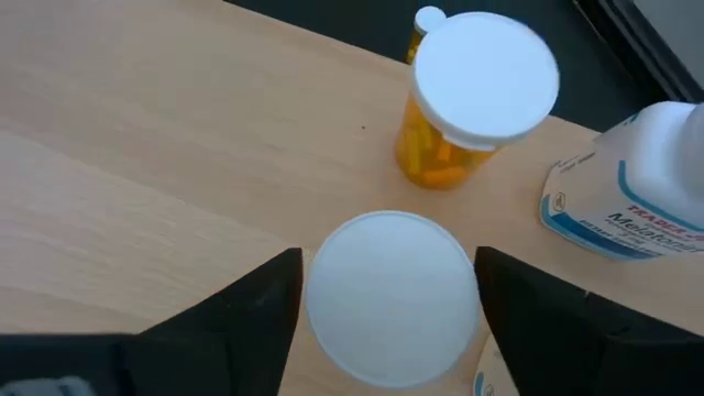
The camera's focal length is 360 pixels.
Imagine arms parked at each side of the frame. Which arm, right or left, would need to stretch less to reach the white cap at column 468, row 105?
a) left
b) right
b) right
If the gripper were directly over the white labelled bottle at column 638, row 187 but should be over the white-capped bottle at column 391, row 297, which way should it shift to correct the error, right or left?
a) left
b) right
a) left
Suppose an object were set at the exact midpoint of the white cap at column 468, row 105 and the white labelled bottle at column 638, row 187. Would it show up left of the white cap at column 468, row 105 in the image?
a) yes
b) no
b) no
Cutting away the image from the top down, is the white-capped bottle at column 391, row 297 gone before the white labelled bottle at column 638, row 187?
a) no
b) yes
a) no
